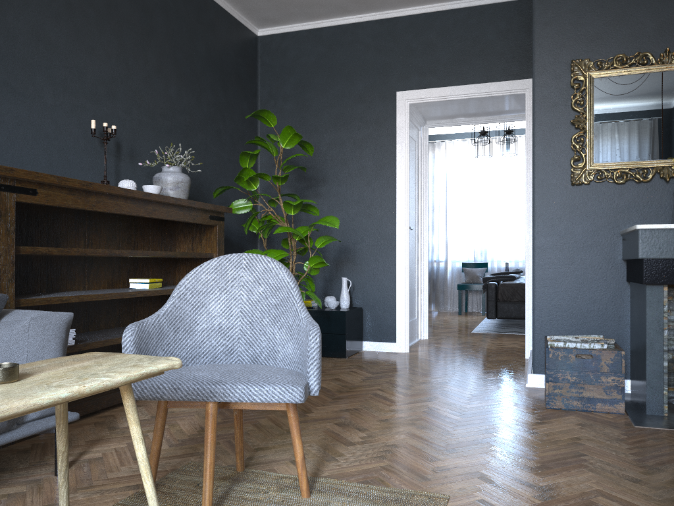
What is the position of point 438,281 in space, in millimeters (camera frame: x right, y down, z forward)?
(1661, 315, 9531)

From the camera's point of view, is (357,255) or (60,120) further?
(357,255)

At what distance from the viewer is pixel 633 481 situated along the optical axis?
2.07m

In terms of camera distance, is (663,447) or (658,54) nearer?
(663,447)

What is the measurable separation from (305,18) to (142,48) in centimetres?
187

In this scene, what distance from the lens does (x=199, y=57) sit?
4625mm

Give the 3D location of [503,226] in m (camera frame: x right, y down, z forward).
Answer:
(2.63, -0.57, 9.23)

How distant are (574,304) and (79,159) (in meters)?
3.10

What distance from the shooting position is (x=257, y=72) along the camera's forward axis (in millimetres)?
5565

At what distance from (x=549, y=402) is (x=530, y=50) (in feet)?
9.94

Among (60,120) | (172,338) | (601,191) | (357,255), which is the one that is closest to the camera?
(172,338)

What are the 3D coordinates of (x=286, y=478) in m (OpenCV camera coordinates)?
(-0.18, 0.77, 2.08)

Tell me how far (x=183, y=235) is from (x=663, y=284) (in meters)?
3.05

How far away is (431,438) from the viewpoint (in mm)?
2580

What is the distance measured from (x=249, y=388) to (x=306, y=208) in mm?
2812

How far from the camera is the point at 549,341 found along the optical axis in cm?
342

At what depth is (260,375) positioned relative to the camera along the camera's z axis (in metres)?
1.86

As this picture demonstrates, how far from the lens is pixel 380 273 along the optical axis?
5.18 m

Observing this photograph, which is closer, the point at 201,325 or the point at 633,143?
the point at 201,325

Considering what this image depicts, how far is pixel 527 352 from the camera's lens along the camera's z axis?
475 centimetres

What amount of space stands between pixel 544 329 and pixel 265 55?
3.64m

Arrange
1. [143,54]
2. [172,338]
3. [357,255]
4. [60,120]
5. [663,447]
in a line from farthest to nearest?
[357,255] > [143,54] > [60,120] > [663,447] > [172,338]

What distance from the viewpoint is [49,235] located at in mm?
3145
